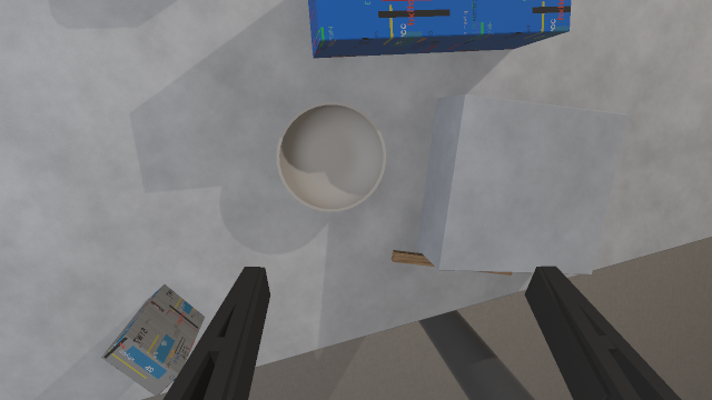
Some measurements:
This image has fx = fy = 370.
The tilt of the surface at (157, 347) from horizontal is 90°.
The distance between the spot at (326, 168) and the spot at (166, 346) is 22.2 cm.
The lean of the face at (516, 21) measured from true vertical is 90°.
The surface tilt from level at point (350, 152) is 1°.
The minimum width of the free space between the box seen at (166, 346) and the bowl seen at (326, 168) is 16.6 cm.
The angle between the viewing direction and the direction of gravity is 16°.
